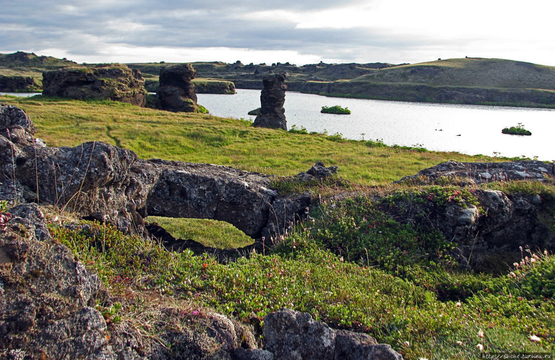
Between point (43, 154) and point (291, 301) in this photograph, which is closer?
point (291, 301)

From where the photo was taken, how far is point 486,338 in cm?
406

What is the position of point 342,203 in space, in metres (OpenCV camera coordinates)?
(1.64, 0.59, 9.02)

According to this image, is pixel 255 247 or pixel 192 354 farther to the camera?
pixel 255 247

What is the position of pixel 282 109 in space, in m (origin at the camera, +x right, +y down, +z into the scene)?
(0.72, -9.37, 47.50)

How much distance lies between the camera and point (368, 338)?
396cm

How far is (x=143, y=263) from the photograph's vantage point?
5.45 metres

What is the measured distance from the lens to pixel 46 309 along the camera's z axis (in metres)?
3.22

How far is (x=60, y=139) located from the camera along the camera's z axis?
921 inches

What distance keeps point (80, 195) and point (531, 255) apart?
364 inches

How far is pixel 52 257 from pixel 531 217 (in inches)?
392

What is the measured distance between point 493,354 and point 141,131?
2839cm

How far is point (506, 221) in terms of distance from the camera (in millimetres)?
8438

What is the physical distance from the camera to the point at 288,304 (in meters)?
4.74

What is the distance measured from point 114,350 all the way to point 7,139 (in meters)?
5.71

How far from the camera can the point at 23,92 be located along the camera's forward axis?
69.6 m

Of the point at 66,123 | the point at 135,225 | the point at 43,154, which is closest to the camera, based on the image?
the point at 43,154

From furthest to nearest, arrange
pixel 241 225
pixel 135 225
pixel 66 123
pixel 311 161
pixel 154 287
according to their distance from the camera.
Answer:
pixel 66 123, pixel 311 161, pixel 241 225, pixel 135 225, pixel 154 287

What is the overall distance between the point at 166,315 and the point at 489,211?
7.54m

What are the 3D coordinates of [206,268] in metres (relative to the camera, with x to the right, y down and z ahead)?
(-1.09, 1.35, 5.45)

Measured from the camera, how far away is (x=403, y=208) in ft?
27.6

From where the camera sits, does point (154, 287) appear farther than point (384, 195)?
No

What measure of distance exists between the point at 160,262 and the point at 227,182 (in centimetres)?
452
